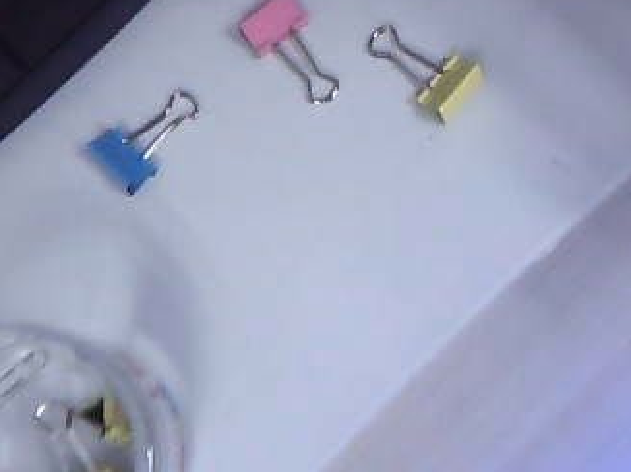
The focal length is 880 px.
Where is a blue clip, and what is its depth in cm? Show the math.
Position in the image: (117, 151)
Edge pixels: (107, 171), (190, 96)
Size in the image = √((190 − 107)² + (171 − 96)²) = 112 px
Physical size ≈ 4.8 cm
Distance = focal length × physical size ÷ size in the image = 880 × 4.8 ÷ 112 = 37.7 cm
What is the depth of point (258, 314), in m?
0.37
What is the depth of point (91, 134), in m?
0.38
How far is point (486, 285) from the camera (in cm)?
36.3
